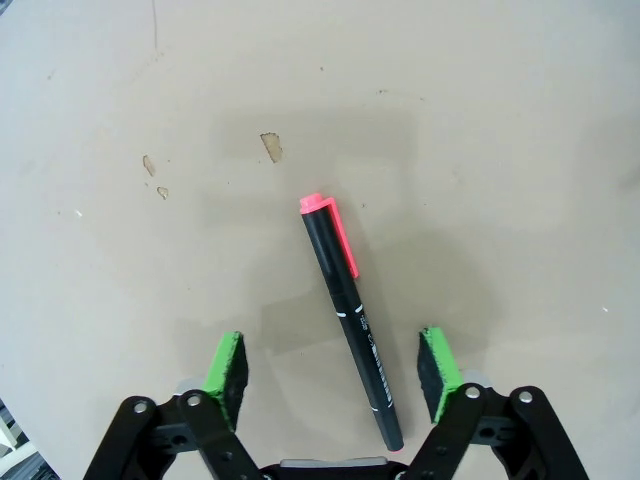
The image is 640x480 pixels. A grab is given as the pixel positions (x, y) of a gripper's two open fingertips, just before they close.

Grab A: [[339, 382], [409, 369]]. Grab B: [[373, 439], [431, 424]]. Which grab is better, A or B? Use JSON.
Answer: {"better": "A", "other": "off_balance"}

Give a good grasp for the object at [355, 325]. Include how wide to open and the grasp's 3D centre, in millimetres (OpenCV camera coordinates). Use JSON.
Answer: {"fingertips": [[327, 352], [401, 335]], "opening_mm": 33, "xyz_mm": [19, 43, 151]}

